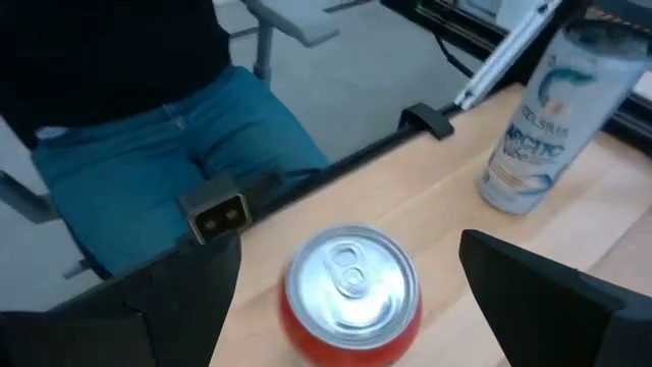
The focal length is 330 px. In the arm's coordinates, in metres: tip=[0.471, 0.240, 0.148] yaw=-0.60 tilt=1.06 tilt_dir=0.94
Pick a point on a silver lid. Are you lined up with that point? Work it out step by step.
Silver lid: at (350, 274)
Going straight down, the gripper lands at: (345, 286)
Offset right in the picture ≈ 0.002 m
Offset up in the picture ≈ 0.005 m
Picture right, in the arm's axes = (cos(yaw), sin(yaw)) = (cos(-0.60), sin(-0.60)) = (0.825, -0.565)
Picture up, in the arm's axes = (-sin(yaw), cos(yaw)) = (0.565, 0.825)
Move = offset right * picture right + offset up * picture up = 0.002 * (0.825, -0.565) + 0.005 * (0.565, 0.825) = (0.004, 0.003) m
Target = tip + move = (0.471, 0.240) + (0.004, 0.003) = (0.475, 0.243) m
Length of the move = sqrt(0.004^2 + 0.003^2) = 0.005 m
Lined up (within 0.02 m)? 0.005 < 0.02, so yes
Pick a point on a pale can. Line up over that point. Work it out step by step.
Pale can: at (546, 133)
Going straight down, the gripper lands at: (345, 286)
Offset right in the picture ≈ 0.154 m
Offset up in the picture ≈ 0.127 m
Picture right, in the arm's axes = (cos(yaw), sin(yaw)) = (cos(-0.60), sin(-0.60)) = (0.825, -0.565)
Picture up, in the arm's axes = (-sin(yaw), cos(yaw)) = (0.565, 0.825)
Move = offset right * picture right + offset up * picture up = 0.154 * (0.825, -0.565) + 0.127 * (0.565, 0.825) = (0.199, 0.018) m
Target = tip + move = (0.471, 0.240) + (0.199, 0.018) = (0.670, 0.258) m
Length of the move = sqrt(0.199^2 + 0.018^2) = 0.200 m
Lined up to begin with (within 0.02 m)? 0.200 >= 0.02, so no
